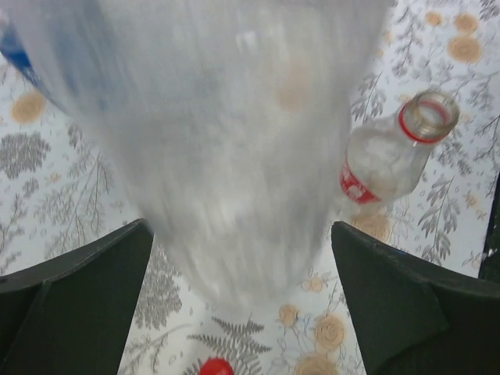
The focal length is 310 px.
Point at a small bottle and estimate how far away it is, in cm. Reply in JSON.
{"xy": [387, 152], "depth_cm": 19.8}
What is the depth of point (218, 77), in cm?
35.6
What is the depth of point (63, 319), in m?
0.08
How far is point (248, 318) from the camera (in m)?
0.28
